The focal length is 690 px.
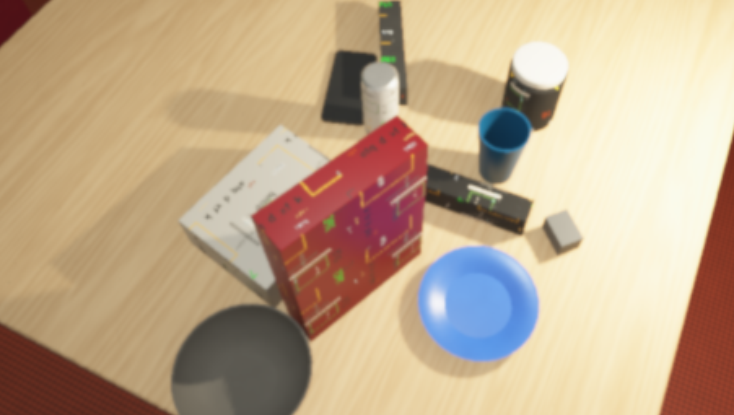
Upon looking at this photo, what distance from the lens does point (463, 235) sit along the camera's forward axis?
3.257 feet

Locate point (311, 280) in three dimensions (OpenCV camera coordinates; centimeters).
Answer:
(-6.1, 8.1, 78.3)

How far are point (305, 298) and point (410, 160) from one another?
0.207 metres

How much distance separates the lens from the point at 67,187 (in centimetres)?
105.8

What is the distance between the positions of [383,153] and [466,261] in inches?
11.52

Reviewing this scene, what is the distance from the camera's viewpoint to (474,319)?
36.54 inches

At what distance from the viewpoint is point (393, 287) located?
960mm

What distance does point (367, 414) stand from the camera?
882 millimetres

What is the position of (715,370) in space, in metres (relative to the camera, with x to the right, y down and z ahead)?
(0.918, 0.430, 1.784)

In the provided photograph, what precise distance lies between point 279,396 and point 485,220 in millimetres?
368

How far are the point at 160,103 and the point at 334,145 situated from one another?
0.967 ft

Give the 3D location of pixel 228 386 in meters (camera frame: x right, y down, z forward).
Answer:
(-0.173, 0.225, 0.903)

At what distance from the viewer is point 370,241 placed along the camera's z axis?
2.685ft

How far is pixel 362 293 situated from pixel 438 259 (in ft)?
0.382

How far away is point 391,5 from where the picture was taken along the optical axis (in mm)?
1151

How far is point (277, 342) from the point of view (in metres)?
0.918

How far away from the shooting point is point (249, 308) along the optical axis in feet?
2.966
